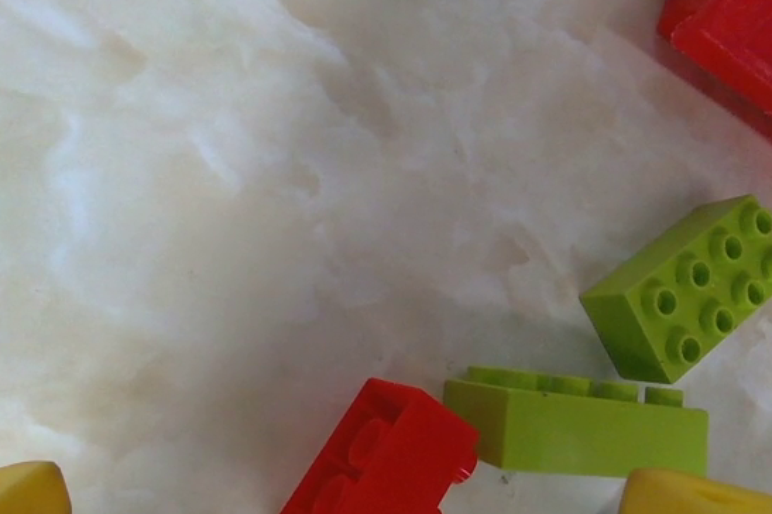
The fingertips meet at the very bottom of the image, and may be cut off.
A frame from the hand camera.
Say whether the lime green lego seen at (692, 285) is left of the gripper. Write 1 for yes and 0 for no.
0

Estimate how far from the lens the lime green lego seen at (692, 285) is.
Roughly 16.0 centimeters.

